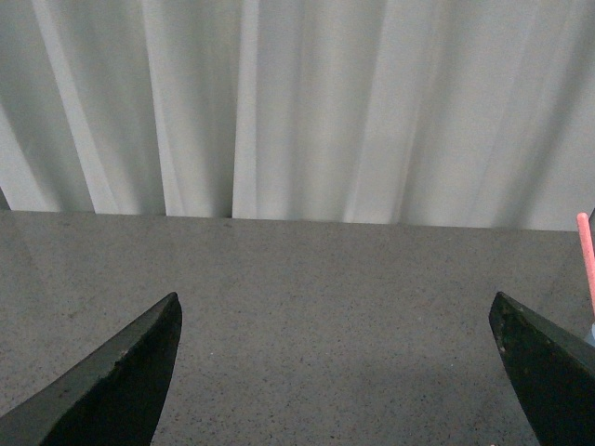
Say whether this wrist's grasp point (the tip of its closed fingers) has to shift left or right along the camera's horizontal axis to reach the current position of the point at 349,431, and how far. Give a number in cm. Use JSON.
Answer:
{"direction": "right", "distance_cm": 3.9}

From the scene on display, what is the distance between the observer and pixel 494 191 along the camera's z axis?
64.1cm

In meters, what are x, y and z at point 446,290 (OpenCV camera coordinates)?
(0.210, 0.087, 0.520)

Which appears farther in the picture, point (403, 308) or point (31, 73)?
point (31, 73)

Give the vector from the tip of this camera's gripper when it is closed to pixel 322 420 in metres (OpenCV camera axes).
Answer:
(0.015, 0.161, 0.249)

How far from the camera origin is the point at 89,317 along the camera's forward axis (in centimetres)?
46.0

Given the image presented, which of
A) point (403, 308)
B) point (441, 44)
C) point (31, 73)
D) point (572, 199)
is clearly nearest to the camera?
point (403, 308)

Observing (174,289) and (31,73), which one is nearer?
(174,289)

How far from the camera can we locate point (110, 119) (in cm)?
58.6

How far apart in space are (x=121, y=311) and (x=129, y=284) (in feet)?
0.183

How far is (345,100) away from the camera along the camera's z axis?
57.0cm

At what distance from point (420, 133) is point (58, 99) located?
1.894ft

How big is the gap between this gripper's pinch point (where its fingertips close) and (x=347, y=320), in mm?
380

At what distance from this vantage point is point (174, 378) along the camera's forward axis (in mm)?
388

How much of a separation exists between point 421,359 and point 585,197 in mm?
463

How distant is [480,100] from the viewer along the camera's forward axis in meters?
0.548

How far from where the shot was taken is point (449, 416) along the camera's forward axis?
0.355 meters

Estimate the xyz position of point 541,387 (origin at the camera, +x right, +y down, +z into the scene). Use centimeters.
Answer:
(5.4, 3.5, 8.1)

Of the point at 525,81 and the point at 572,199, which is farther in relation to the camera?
the point at 572,199

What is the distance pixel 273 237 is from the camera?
633 mm

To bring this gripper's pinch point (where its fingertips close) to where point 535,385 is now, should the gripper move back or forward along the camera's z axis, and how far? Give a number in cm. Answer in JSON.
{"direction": "back", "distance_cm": 1.9}

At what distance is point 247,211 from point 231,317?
25.5 centimetres

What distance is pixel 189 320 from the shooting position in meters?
0.461

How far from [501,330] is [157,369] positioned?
0.281 ft

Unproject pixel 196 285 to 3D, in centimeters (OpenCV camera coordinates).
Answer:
(-14.0, 8.0, 51.8)

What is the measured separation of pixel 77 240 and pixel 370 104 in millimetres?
522

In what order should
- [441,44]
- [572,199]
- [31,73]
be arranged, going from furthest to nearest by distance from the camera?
[572,199], [31,73], [441,44]
